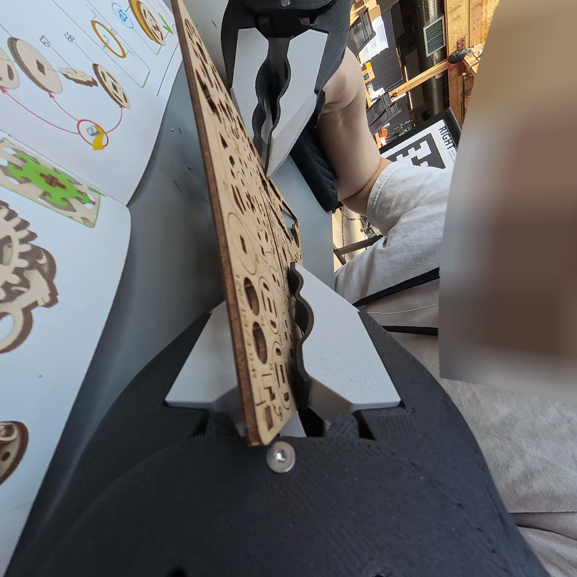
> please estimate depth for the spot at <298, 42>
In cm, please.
Roughly 17 cm.
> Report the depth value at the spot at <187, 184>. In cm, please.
Roughly 14 cm.
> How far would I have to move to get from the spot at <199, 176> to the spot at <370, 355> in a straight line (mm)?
Roughly 141 mm.
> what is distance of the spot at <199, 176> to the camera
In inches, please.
Roughly 6 in.
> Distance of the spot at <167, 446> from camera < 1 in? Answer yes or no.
No.
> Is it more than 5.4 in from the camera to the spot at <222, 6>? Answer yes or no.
Yes.
